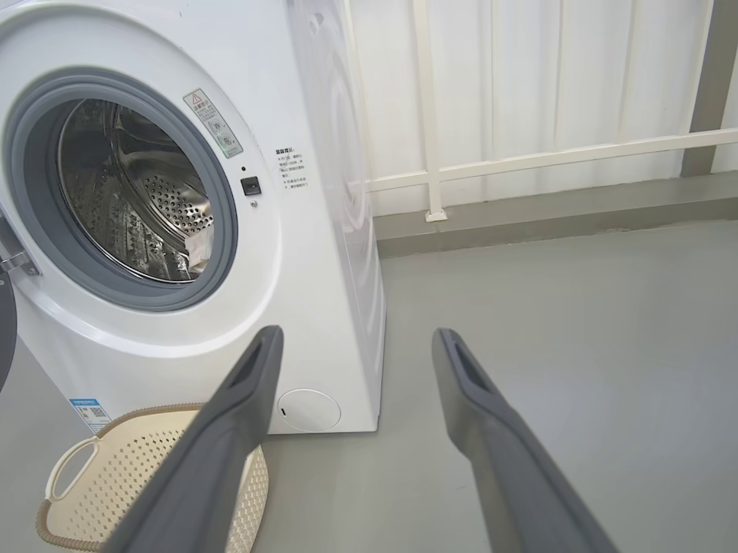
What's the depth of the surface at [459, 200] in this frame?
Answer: 53.6 inches
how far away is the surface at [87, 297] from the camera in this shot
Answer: 21.9 inches
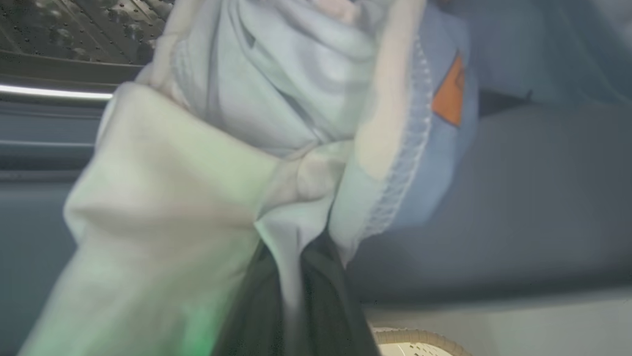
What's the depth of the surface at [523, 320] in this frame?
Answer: 14.6 inches
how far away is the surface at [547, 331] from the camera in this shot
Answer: 14.5 inches
